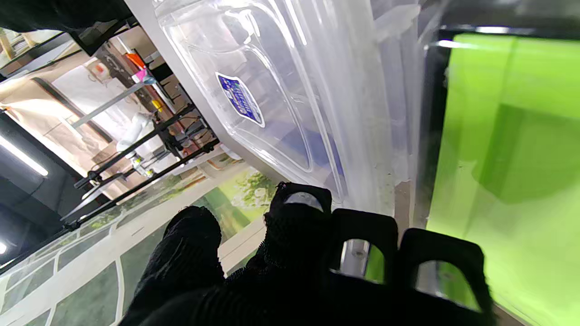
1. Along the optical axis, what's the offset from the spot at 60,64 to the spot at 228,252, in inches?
Around -55.7 inches.
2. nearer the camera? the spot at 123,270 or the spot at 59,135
The spot at 123,270.
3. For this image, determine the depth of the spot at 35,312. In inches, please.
Around 22.6 inches.
